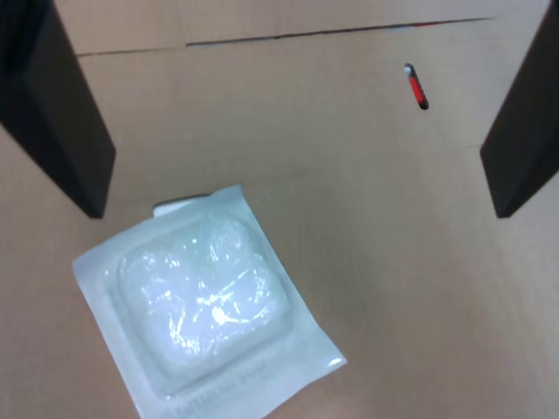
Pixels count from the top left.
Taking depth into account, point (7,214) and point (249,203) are 0.09m apart.
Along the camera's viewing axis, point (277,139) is 0.25m out.
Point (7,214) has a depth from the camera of 0.21m.
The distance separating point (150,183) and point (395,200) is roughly 0.11m.
